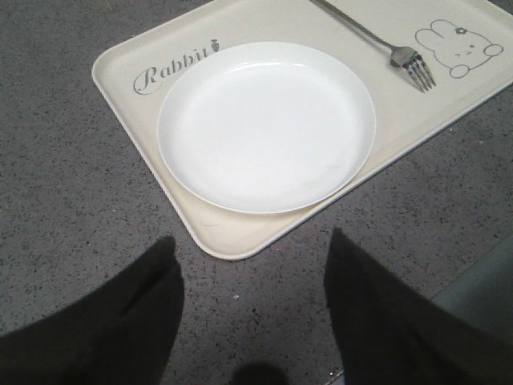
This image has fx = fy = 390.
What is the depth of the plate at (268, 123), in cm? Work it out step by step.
Real size ≈ 18.3 cm
Edges: (158, 127), (374, 127)
Size in pixels = 374 − 158 = 216 px
Distance = focal length × real size / size in pixels = 390 × 18.3 / 216 = 33.0 cm
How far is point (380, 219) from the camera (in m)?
0.30
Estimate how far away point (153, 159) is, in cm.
34.0
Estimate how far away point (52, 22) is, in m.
0.46
